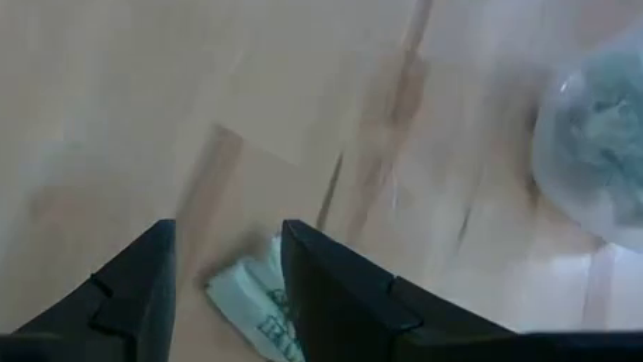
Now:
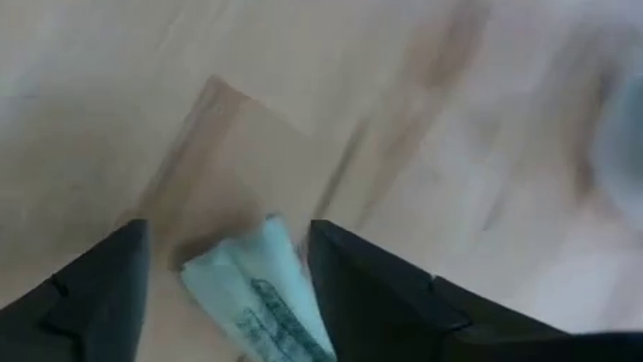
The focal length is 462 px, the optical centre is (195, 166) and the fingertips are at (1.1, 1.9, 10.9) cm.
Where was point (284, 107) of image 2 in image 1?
[276, 146]
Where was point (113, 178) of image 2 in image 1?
[141, 212]
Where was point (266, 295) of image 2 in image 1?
[281, 303]
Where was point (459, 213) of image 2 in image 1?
[433, 228]
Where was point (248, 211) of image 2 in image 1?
[258, 234]
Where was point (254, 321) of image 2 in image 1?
[276, 327]
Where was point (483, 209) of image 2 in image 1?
[452, 223]
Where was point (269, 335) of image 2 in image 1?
[291, 339]
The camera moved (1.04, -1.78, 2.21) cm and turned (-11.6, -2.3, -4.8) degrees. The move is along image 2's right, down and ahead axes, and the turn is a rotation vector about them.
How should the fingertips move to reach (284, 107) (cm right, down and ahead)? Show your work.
Match in image 1: (276, 146)
Lens distortion: small
Corrected for the turn = (276, 146) rotated by (11.6, 2.3, 4.8) degrees = (303, 58)
Parallax in y = 58 − 107 = -49 px
Pixels from centre = 58 − 166 = -108 px
Depth = (focal length × move down − pixels from centre × move ahead) / parallax = (462 × (-1.78) − (-108) × 2.21) / (-49) = (-822.36 − (-238.68)) / (-49) = -583.68 / (-49) = 11.9 cm
Right of the camera = (x − centre x) × depth / focal length = (284 − 195) × 11.9 / 462 = 2.3 cm
Down from the camera = (y − centre y) × depth / focal length = (107 − 166) × 11.9 / 462 = -1.5 cm
From the fingertips = (right, down, depth) − fingertips = (2.3, -1.5, 11.9) − (1.1, 1.9, 10.9) = (1.2, -3.4, 1.0) cm
Between the fingers? no
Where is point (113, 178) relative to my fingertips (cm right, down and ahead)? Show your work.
Match in image 1: (141, 212)
Lens distortion: small
Corrected for the turn = (141, 212) rotated by (11.6, 2.3, 4.8) degrees = (160, 114)
Parallax in y = 114 − 178 = -64 px
Pixels from centre = 114 − 166 = -52 px
Depth = (focal length × move down − pixels from centre × move ahead) / parallax = (462 × (-1.78) − (-52) × 2.21) / (-64) = (-822.36 − (-114.92)) / (-64) = -707.44 / (-64) = 11.1 cm
Right of the camera = (x − centre x) × depth / focal length = (113 − 195) × 11.1 / 462 = -2.0 cm
Down from the camera = (y − centre y) × depth / focal length = (178 − 166) × 11.1 / 462 = 0.3 cm
From the fingertips = (right, down, depth) − fingertips = (-2.0, 0.3, 11.1) − (1.1, 1.9, 10.9) = (-3.1, -1.6, 0.2) cm
Between the fingers? maybe
